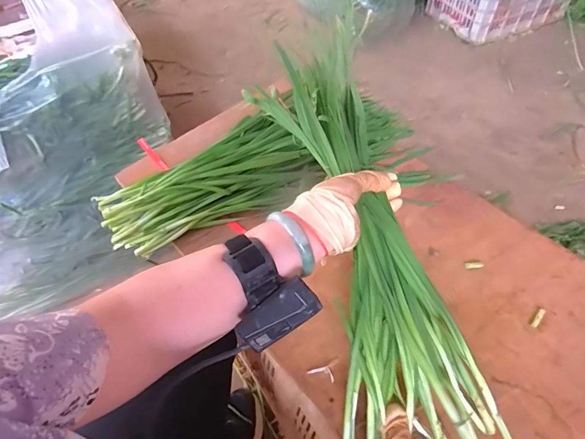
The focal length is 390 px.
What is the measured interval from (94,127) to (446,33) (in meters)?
1.447

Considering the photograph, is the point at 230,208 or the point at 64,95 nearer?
the point at 230,208

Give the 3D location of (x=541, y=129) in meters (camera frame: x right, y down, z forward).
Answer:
(0.795, -0.286, 1.297)

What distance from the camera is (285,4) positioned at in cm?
181.9

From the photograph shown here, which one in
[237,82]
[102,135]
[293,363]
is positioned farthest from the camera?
[237,82]

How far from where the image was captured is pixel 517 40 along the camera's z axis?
1609 mm

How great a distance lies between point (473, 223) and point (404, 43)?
123.2cm

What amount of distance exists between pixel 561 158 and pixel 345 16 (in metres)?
0.897

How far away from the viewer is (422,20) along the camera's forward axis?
5.692 feet

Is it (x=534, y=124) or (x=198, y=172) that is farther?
(x=534, y=124)

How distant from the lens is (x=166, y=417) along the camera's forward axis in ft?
2.626

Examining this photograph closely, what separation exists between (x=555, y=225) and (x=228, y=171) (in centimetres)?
92.4

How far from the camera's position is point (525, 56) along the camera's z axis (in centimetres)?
155.0

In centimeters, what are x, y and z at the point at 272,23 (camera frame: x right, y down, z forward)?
(-9.0, -85.1, 176.3)

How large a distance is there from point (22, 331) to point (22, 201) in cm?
63.8

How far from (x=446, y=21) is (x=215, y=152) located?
4.819 ft

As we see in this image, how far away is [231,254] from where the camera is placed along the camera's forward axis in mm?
346

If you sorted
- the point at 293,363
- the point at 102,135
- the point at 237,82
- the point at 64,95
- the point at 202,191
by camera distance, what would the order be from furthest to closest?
the point at 237,82 > the point at 102,135 > the point at 64,95 > the point at 202,191 > the point at 293,363

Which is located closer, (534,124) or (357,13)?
(534,124)

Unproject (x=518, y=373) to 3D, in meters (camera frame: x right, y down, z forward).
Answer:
(0.266, 0.182, 0.461)

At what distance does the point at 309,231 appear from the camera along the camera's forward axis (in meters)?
0.372

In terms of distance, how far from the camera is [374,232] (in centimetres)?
41.3

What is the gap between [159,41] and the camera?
5.810ft
